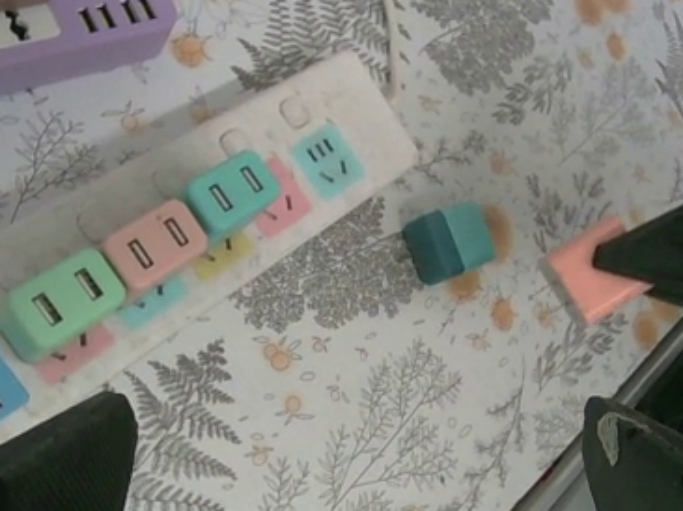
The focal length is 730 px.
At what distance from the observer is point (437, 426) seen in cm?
43.1

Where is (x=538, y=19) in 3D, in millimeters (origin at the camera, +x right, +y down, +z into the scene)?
(150, -179, 571)

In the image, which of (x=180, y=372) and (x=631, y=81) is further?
(x=631, y=81)

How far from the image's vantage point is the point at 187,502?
348 millimetres

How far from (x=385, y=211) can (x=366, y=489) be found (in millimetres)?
166

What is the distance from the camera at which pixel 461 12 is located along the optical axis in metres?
0.530

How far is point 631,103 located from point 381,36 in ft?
0.802

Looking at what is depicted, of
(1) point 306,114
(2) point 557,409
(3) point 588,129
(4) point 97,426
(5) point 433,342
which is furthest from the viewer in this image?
(3) point 588,129

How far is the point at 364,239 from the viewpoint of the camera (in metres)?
0.439

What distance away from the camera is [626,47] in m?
0.620

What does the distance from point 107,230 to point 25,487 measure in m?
0.244

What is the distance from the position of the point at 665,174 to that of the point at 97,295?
49.3cm

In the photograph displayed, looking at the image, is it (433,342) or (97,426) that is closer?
(97,426)

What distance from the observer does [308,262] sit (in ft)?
1.364

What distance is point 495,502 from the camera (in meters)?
0.438

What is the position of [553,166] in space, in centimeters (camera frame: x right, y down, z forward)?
(15.5, -6.4, 53.9)

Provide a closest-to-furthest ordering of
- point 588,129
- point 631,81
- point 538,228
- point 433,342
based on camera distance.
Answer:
point 433,342 → point 538,228 → point 588,129 → point 631,81

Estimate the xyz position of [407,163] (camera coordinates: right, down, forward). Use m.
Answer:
(0.038, -0.053, 0.429)

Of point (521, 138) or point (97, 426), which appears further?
point (521, 138)

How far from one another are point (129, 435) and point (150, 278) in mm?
151

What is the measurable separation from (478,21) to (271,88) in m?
0.210

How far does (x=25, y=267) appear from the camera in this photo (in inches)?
12.19

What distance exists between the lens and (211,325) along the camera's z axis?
0.378 meters
